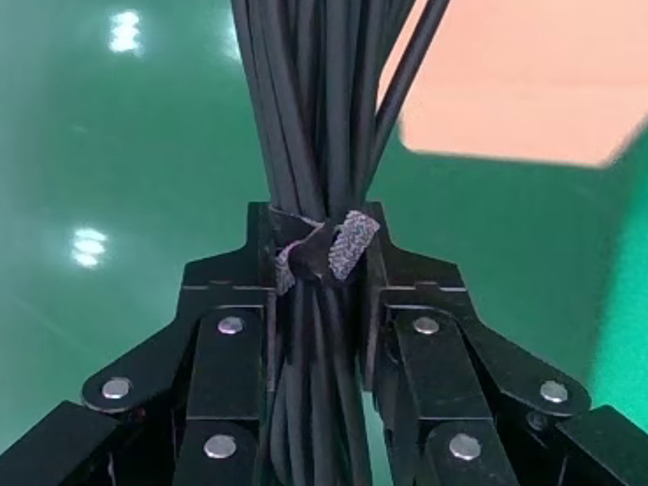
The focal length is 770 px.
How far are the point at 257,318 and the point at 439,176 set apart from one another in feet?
1.387

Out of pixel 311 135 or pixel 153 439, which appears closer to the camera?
pixel 153 439

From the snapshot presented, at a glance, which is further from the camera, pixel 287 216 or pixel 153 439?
pixel 287 216

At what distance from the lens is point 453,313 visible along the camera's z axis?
0.130 meters

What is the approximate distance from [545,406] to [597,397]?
1.232 ft

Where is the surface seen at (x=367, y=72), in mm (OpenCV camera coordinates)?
(8, -32, 143)

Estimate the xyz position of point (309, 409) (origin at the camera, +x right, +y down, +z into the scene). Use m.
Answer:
(-0.003, 0.033, 0.154)

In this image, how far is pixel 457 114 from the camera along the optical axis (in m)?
0.486

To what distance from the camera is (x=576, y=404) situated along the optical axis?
0.358ft

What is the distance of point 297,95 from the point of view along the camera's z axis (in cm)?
14.3

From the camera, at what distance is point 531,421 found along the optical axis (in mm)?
109

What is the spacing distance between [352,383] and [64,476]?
0.237 feet

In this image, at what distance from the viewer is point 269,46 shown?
140 millimetres

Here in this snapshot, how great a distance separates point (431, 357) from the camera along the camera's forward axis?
11.5cm

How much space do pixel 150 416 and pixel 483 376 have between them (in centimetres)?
4.9

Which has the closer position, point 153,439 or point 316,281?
point 153,439

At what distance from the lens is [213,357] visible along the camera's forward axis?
112 mm

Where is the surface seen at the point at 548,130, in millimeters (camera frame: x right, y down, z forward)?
(126, -64, 440)

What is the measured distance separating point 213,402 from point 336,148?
60 mm

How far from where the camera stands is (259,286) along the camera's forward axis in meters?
0.138
